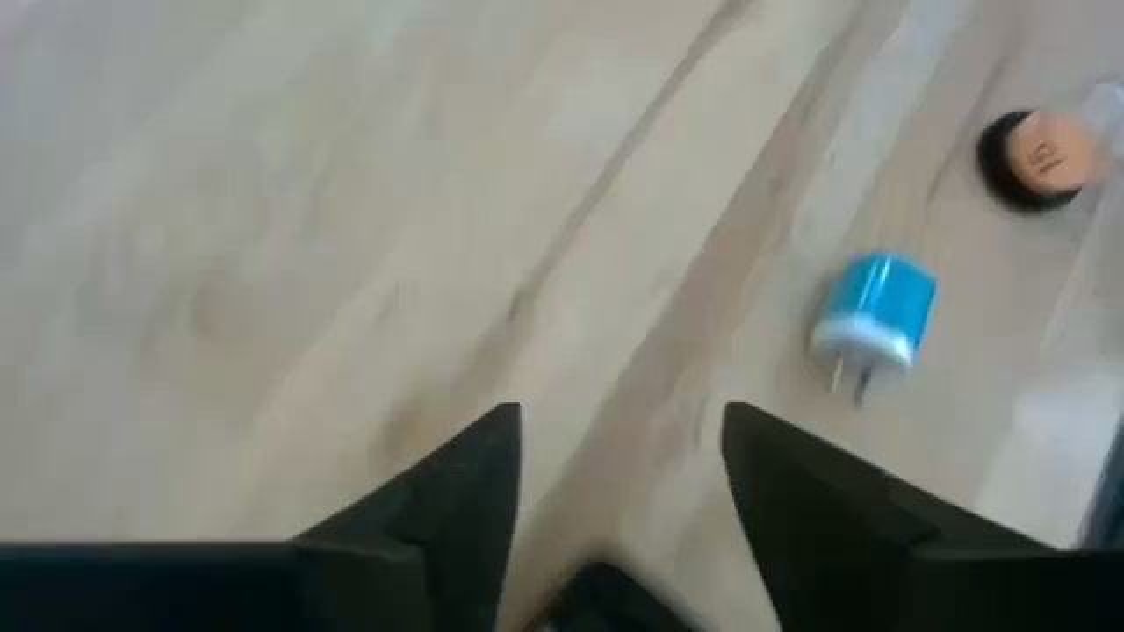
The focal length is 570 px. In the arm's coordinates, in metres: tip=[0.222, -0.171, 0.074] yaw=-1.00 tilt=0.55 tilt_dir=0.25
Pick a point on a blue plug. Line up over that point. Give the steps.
Blue plug: pixel (873, 320)
Where the gripper would land: (550, 419)
Offset right in the image ≈ 0.104 m
Offset up in the image ≈ 0.032 m
Image right, in the arm's axes = (cos(yaw), sin(yaw)) = (cos(-1.00), sin(-1.00)) = (0.540, -0.841)
Image up, in the arm's axes = (-sin(yaw), cos(yaw)) = (0.841, 0.540)
Move = offset right × image right + offset up × image up = 0.104 × (0.540, -0.841) + 0.032 × (0.841, 0.540) = (0.083, -0.070) m
New position = tip + move = (0.222, -0.171) + (0.083, -0.070) = (0.305, -0.241) m
Length of the move = √(0.083² + (-0.070)²) = 0.109 m
Already lined up (within 0.02 m)? 0.109 ≥ 0.02, so no
